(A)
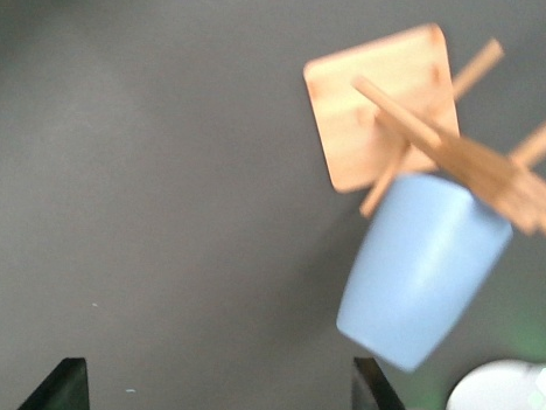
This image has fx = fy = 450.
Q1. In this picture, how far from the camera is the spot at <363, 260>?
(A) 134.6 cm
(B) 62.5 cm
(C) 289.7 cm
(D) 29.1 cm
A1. D

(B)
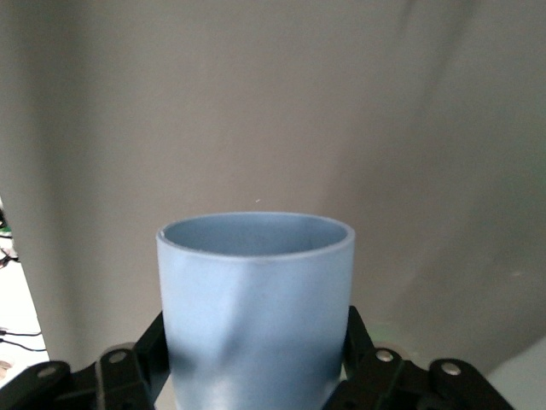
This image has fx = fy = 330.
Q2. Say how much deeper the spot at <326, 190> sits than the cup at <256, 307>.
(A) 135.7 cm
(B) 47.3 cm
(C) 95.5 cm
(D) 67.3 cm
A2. B

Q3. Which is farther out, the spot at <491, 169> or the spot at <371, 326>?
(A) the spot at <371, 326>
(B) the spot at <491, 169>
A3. A

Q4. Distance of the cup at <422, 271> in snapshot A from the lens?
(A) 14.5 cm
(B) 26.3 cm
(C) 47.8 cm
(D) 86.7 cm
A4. B

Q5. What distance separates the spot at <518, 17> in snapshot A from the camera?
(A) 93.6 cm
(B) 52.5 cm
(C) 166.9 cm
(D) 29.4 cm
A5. B

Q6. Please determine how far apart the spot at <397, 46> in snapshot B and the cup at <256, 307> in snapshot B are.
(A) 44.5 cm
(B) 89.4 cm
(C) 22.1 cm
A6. A

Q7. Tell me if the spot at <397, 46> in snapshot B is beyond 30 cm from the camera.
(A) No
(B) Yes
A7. B

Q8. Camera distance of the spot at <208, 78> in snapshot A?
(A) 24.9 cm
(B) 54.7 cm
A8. B

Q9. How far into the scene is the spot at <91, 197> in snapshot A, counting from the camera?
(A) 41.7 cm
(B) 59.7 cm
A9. B

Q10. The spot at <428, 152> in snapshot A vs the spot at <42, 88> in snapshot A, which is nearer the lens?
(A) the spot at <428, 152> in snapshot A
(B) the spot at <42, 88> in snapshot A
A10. A

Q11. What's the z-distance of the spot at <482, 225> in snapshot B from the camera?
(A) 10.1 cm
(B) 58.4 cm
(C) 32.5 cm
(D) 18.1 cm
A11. B

